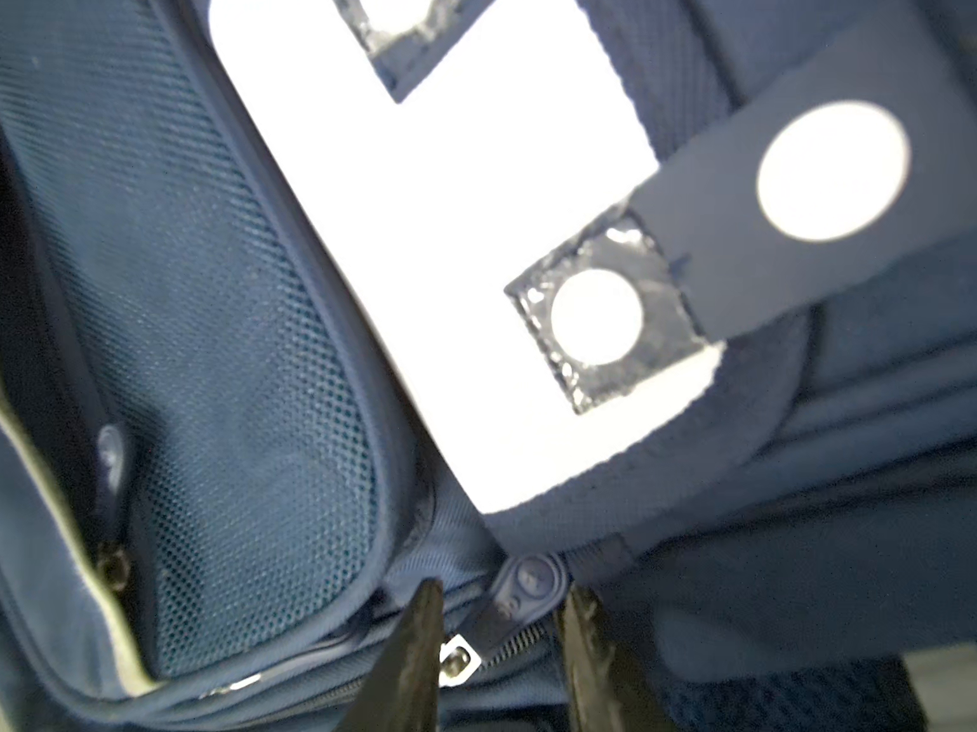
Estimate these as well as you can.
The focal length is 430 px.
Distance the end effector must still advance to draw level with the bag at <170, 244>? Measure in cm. Approximately 4.7 cm
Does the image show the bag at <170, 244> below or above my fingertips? Above
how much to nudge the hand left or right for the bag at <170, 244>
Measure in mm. Left by 83 mm
